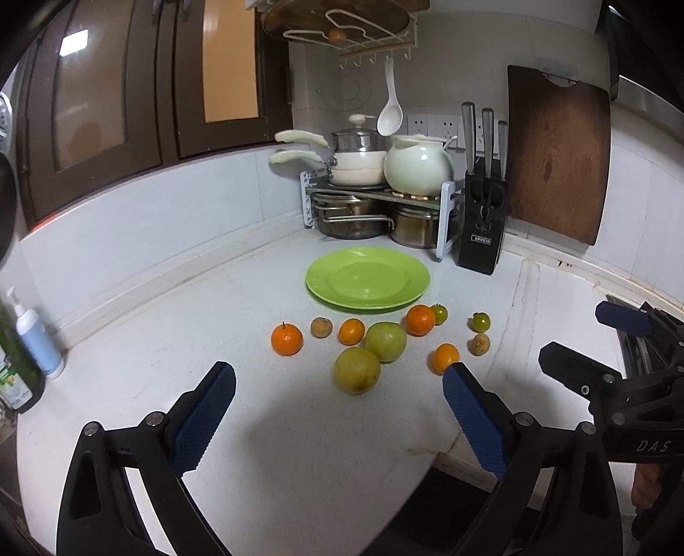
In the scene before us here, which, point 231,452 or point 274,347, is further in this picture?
point 274,347

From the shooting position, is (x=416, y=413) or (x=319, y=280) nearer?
(x=416, y=413)

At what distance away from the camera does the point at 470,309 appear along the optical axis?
0.389 metres

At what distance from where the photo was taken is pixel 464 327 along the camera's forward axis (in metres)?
0.352

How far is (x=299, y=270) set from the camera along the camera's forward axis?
53.2 centimetres

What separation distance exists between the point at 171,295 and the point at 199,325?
0.152 metres

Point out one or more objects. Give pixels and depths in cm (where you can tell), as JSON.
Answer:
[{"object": "white kitchen counter", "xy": [128, 334], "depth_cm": 35.9}, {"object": "pot rack", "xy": [376, 200]}, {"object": "yellow-green pear", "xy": [357, 370], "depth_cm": 25.3}, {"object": "knife block", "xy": [483, 223], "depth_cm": 44.6}, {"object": "green plate", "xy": [367, 278], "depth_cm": 47.7}]

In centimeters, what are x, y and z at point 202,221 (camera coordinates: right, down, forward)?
(-30.6, -15.4, 52.0)

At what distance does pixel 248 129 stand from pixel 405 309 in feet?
1.960

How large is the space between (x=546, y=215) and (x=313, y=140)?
58.7 cm

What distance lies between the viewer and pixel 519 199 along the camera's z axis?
19.18 inches

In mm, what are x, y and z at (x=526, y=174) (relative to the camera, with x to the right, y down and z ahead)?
(430, -265, 447)

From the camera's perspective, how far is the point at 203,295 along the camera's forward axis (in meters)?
0.465

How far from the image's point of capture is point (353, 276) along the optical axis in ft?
1.581

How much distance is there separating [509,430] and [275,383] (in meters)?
0.269

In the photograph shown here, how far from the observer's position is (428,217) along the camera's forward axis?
539 millimetres

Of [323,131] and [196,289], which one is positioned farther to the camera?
[323,131]

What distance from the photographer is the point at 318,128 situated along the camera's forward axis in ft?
2.128
